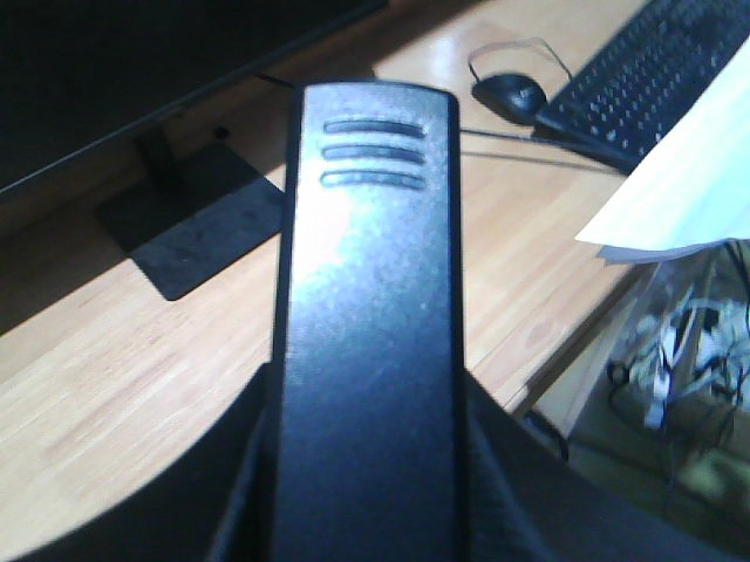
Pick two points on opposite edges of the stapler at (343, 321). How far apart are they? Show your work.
True size ≈ 3.1 cm
Edges: (274, 322), (462, 320)
Size in the image = √((462 - 274)² + (322 - 320)²) = 188 px
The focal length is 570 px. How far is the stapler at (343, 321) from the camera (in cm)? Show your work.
Depth = focal length × true size / size in the image = 570 × 3.1 / 188 = 9.4 cm
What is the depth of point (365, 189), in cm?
10.3
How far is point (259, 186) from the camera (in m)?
0.670
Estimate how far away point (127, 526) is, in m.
0.063
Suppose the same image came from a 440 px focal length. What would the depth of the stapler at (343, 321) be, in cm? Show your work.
Depth = focal length × true size / size in the image = 440 × 3.1 / 188 = 7.3 cm
